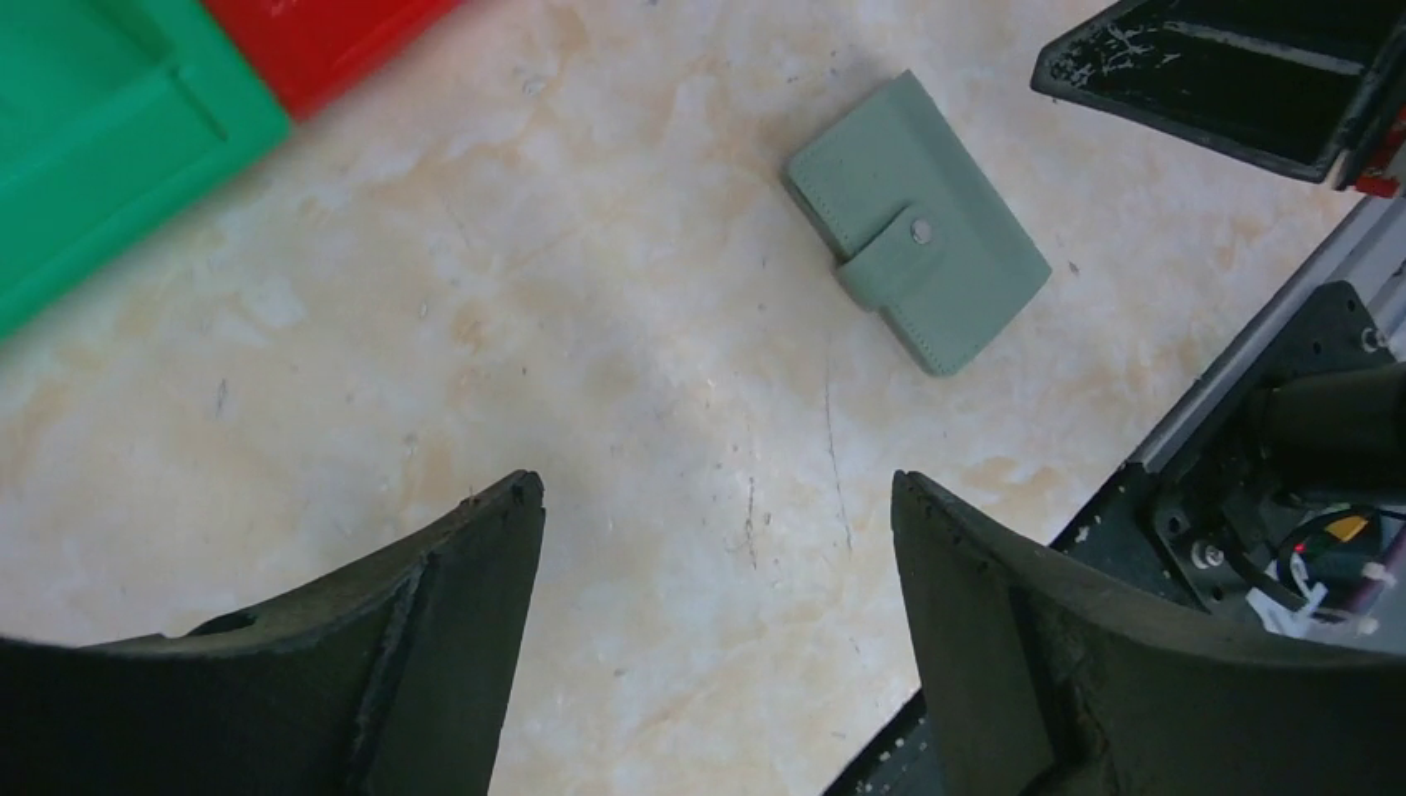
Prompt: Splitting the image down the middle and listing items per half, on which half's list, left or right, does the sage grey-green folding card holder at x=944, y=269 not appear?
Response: left

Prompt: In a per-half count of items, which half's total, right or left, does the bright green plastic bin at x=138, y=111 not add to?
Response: right

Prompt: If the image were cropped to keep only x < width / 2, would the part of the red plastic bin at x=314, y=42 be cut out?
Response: no

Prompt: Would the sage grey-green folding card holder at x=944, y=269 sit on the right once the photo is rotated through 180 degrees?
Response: no

